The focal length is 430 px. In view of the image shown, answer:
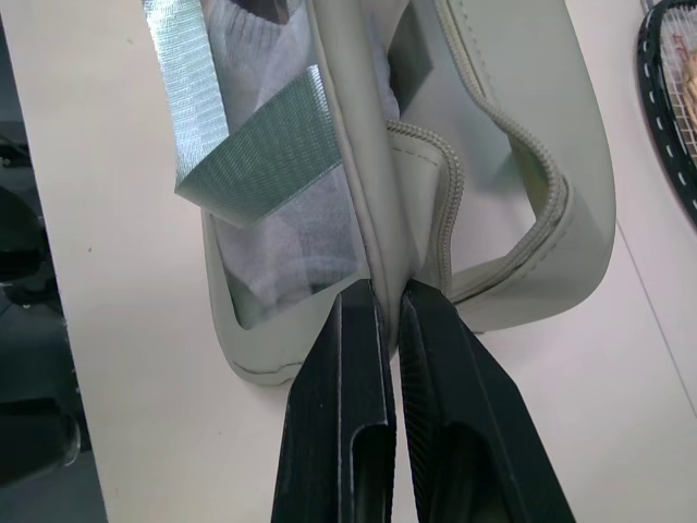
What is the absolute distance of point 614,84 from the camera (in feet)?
1.251

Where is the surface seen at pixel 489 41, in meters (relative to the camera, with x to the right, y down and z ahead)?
(0.037, -0.055, 0.106)

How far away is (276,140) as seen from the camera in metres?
0.103

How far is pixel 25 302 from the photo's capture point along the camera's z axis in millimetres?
753

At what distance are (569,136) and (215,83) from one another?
11.1cm

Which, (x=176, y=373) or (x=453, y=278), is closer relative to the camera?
(x=453, y=278)

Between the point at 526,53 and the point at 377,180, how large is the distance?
5.8 cm

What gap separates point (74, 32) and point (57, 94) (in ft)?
0.122

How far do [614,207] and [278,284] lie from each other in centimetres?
10.1

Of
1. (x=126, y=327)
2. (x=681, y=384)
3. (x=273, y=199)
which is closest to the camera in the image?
(x=273, y=199)

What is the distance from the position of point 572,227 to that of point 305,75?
67 millimetres

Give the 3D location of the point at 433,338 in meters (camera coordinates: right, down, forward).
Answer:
(0.015, 0.013, 0.071)

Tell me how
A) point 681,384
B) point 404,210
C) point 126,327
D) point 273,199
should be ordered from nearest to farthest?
1. point 404,210
2. point 273,199
3. point 126,327
4. point 681,384

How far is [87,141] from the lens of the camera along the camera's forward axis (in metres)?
0.211

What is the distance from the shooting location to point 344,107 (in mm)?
85

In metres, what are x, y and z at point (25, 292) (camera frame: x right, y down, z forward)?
(-0.530, 0.052, 0.718)

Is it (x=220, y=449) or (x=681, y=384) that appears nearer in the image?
(x=220, y=449)

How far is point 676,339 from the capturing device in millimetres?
329

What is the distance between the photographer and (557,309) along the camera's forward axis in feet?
0.371

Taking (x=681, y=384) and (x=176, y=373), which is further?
(x=681, y=384)

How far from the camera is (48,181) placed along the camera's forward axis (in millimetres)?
201

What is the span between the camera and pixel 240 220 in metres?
0.133

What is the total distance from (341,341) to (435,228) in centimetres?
4.3
